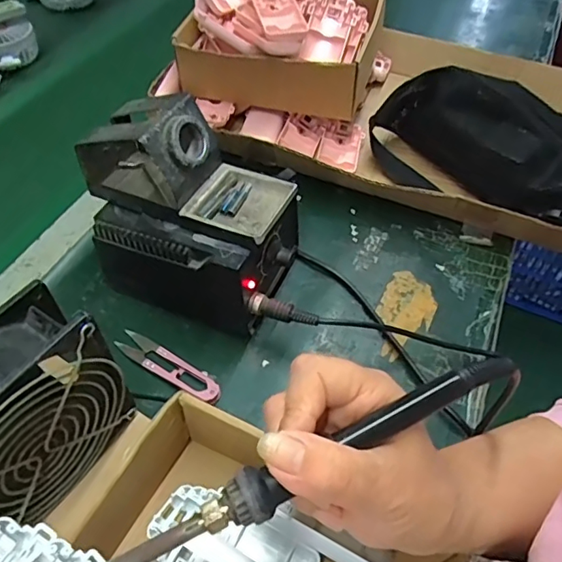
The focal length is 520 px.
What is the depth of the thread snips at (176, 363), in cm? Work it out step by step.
Opposite edges: (114, 341), (216, 402)
True size ≈ 9.9 cm
Size in pixels = √((216 - 114)² + (402 - 341)²) = 119 px
Depth = focal length × true size / size in pixels = 520 × 9.9 / 119 = 43.3 cm
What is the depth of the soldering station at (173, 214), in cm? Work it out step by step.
Opposite edges: (186, 94), (186, 315)
True size ≈ 18.4 cm
Size in pixels = 315 - 94 = 221 px
Depth = focal length × true size / size in pixels = 520 × 18.4 / 221 = 43.3 cm
